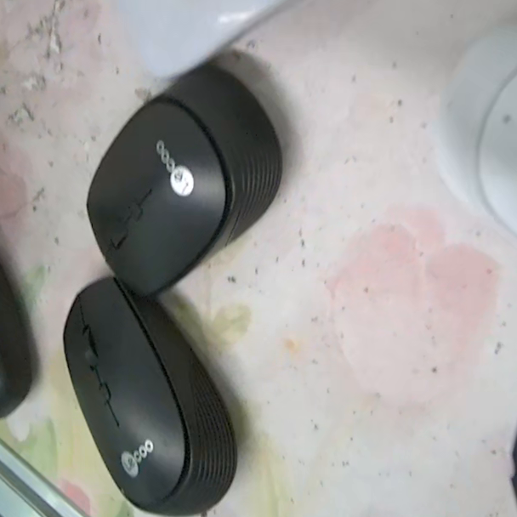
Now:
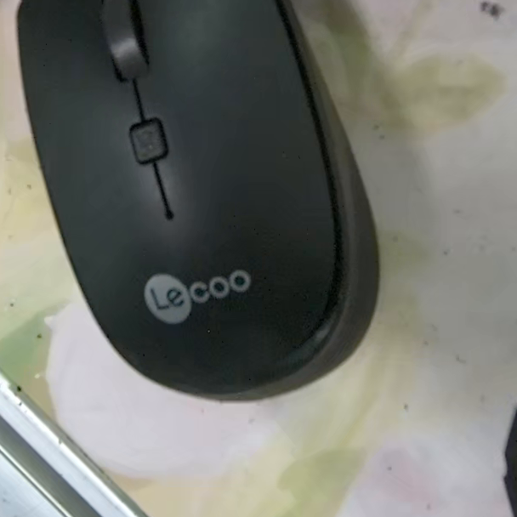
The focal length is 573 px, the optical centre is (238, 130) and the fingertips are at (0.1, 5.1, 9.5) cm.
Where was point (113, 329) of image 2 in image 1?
[121, 488]
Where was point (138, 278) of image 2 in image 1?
[118, 457]
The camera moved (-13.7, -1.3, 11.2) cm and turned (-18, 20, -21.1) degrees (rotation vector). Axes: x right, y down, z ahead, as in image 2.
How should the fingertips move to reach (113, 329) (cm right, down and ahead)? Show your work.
Same point in image 1: (121, 488)
Lens distortion: small
Without the rotation = (121, 488) rotated by (18, -20, 21.1) degrees = (-180, 211)
Shift in x = -180 - 113 = -293 px
Pixels from centre = -180 - 238 = -418 px
Depth = (focal length * move right - pixels from centre * move ahead) / shift = (573 * (-13.7) - (-418) * 11.2) / (-293) = (-7850.1 - (-4681.6)) / (-293) = -3168.5 / (-293) = 10.8 cm
Right of the camera ≈ -2.4 cm
Down from the camera ≈ 3.5 cm
Offset = (right, down, depth) - fingertips = (-2.4, 3.5, 10.8) - (0.1, 5.1, 9.5) = (-2.5, -1.6, 1.3) cm
Between the fingers? no
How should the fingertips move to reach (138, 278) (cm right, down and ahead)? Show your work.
Same point in image 1: (118, 457)
Lens distortion: small
Without the rotation = (118, 457) rotated by (18, -20, 21.1) degrees = (-177, 182)
Shift in x = -177 - 138 = -315 px
Pixels from centre = -177 - 238 = -415 px
Depth = (focal length * move right - pixels from centre * move ahead) / shift = (573 * (-13.7) - (-415) * 11.2) / (-315) = (-7850.1 - (-4648)) / (-315) = -3202.1 / (-315) = 10.2 cm
Right of the camera = (x - centre x) * depth / focal length = (138 - 238) * 10.2 / 573 = -1.8 cm
Down from the camera = (y - centre y) * depth / focal length = (278 - 130) * 10.2 / 573 = 2.6 cm
Offset = (right, down, depth) - fingertips = (-1.8, 2.6, 10.2) - (0.1, 5.1, 9.5) = (-1.9, -2.5, 0.7) cm
Between the fingers? no
